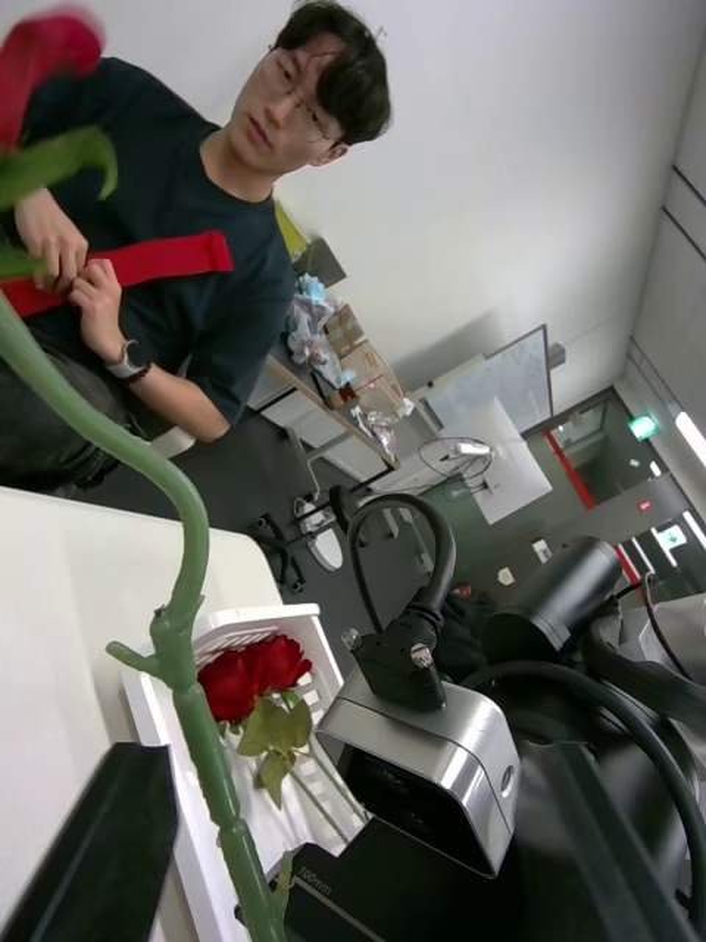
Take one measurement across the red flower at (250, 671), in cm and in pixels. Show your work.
Actual size ≈ 5.9 cm
Edge pixels: (236, 649), (264, 693)
Apparent size = sqrt((264 - 236)^2 + (693 - 649)^2) = 52 px
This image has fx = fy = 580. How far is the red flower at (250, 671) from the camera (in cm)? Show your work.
Distance from the camera = focal length * actual size / apparent size = 580 * 5.9 / 52 = 65.8 cm
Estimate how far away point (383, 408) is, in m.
2.92
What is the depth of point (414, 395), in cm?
386.3
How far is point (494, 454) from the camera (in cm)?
354.0
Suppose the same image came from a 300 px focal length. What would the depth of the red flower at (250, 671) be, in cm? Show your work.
Distance from the camera = focal length * actual size / apparent size = 300 * 5.9 / 52 = 34.0 cm
